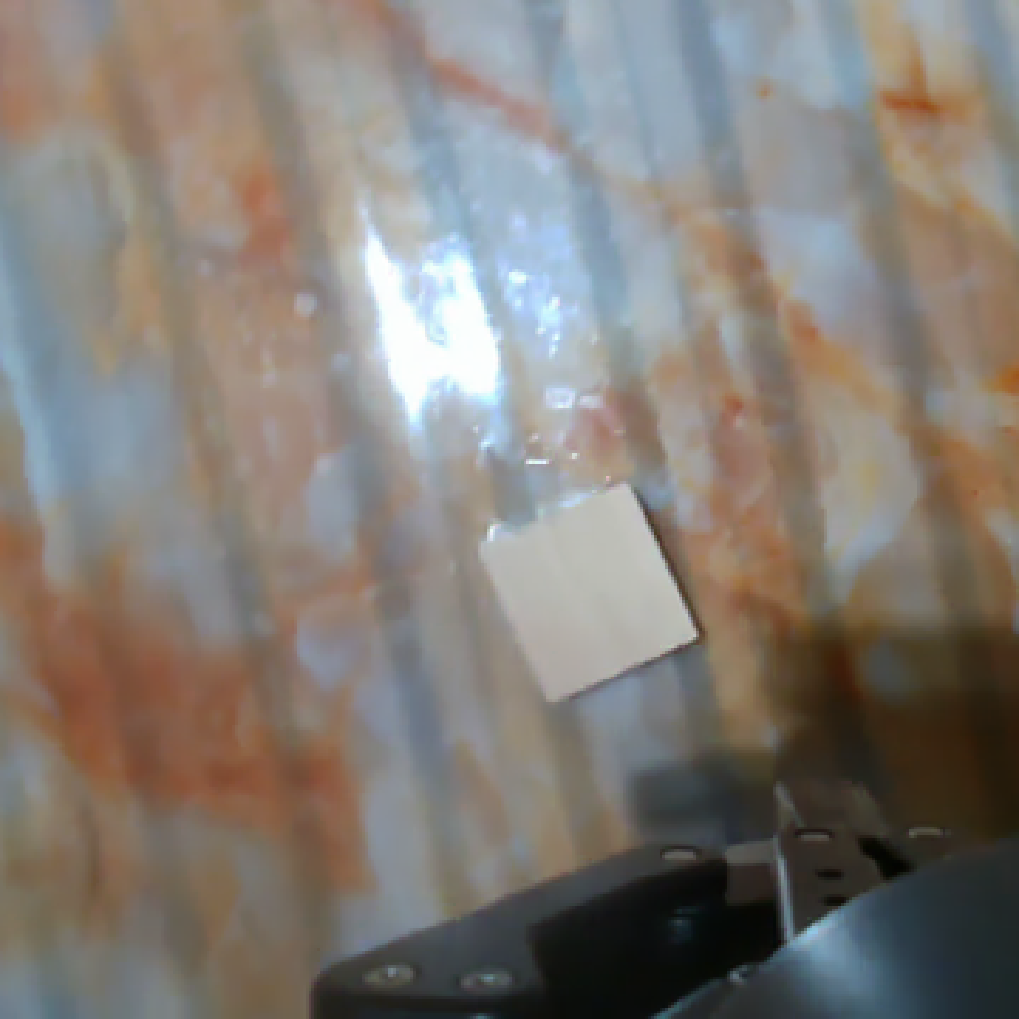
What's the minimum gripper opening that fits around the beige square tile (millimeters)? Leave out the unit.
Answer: 47
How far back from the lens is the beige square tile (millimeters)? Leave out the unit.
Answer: 367
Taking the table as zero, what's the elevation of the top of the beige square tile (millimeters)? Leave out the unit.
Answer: 49
